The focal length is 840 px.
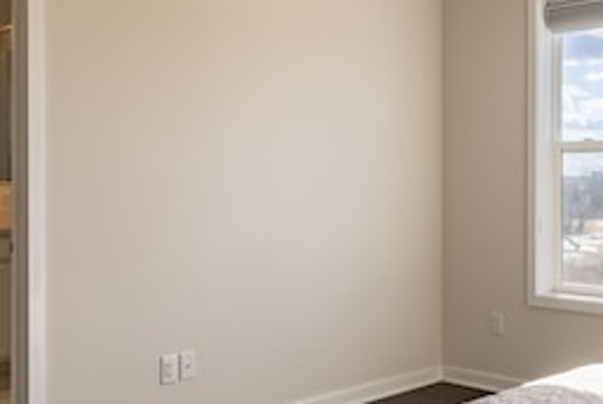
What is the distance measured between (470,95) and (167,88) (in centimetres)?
181

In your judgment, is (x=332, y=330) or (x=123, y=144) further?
(x=332, y=330)

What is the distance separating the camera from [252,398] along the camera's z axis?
3.92 meters

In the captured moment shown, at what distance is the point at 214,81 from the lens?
3759 mm

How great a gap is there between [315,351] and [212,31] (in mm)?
1610

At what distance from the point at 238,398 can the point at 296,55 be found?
5.35 ft

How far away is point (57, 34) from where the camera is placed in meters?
3.29

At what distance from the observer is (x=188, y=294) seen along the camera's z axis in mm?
3682

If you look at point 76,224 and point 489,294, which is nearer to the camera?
point 76,224

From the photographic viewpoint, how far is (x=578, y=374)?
8.17ft

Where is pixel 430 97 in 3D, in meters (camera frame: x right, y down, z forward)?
(0.74, -0.59, 4.74)

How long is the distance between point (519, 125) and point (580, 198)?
0.50 m

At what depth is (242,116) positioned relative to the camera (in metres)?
3.87

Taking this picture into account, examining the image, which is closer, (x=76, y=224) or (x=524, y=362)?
(x=76, y=224)

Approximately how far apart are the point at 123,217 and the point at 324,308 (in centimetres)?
122

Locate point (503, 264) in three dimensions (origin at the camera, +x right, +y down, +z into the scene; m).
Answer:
(1.10, 0.34, 4.46)

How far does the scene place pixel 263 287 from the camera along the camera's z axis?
13.0 ft

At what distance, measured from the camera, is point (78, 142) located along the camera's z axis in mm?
3344

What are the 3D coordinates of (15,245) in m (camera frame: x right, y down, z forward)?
(-1.05, 0.16, 3.26)

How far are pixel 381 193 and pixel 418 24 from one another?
3.23ft

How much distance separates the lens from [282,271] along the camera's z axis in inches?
159
